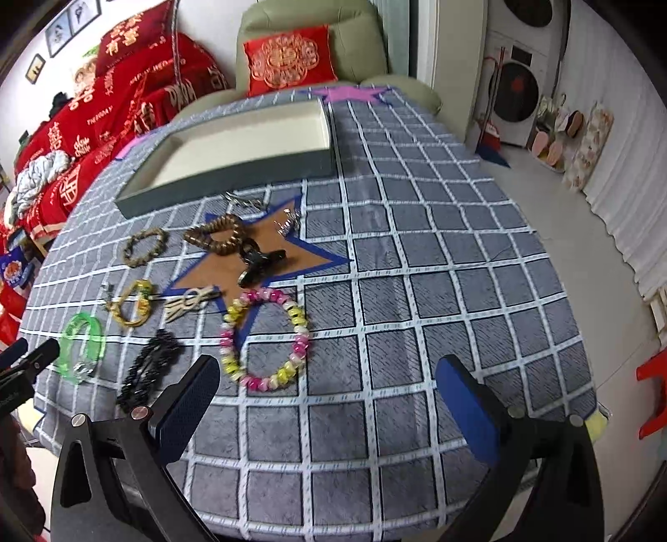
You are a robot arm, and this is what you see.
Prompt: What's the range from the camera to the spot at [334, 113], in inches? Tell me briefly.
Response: The spot at [334, 113] sits 14.8 inches from the camera.

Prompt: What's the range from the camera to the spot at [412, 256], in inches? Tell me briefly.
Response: The spot at [412, 256] sits 7.7 inches from the camera.

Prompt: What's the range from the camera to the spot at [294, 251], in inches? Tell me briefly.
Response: The spot at [294, 251] sits 8.2 inches from the camera.

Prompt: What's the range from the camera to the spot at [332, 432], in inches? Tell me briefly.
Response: The spot at [332, 432] sits 5.3 inches from the camera.

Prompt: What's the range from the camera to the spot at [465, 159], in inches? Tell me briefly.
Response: The spot at [465, 159] sits 11.0 inches from the camera.

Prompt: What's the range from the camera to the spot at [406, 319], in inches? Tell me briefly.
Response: The spot at [406, 319] sits 6.6 inches from the camera.

